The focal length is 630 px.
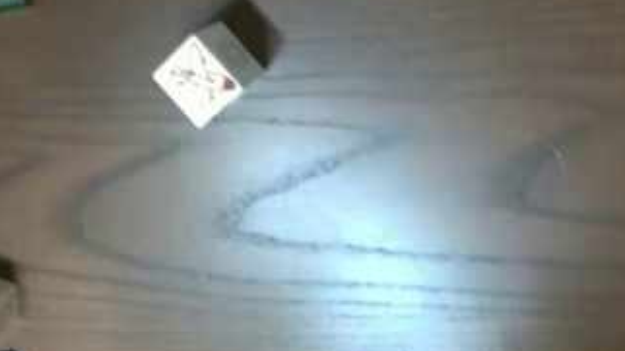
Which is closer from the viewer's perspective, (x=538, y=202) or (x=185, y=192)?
(x=538, y=202)

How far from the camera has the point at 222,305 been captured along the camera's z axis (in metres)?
0.347

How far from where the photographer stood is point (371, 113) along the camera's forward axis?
0.923 ft

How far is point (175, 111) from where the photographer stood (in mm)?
307

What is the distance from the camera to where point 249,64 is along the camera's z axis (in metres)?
0.276

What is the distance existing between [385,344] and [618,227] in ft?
0.423

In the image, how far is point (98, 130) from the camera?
1.064 feet

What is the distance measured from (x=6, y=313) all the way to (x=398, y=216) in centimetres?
24.4

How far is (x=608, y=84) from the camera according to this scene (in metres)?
0.250

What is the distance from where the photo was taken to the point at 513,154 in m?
0.271

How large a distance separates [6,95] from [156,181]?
0.298 feet

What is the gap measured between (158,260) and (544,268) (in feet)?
0.656

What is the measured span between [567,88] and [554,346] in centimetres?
12.9

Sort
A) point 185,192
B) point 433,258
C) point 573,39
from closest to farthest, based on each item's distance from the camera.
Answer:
1. point 573,39
2. point 433,258
3. point 185,192

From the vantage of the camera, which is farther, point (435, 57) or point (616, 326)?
point (616, 326)

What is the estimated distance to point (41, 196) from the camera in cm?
35.1

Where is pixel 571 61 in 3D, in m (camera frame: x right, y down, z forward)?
(0.105, -0.046, 0.250)

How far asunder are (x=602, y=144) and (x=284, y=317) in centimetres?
18.1

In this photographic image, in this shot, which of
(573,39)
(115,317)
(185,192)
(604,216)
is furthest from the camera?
(115,317)

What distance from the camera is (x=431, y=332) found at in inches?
12.52

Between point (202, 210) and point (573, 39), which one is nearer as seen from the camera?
point (573, 39)

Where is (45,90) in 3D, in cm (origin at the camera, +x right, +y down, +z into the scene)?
(-13.6, -4.4, 32.3)

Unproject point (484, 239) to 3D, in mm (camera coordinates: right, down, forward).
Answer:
(80, 30, 290)
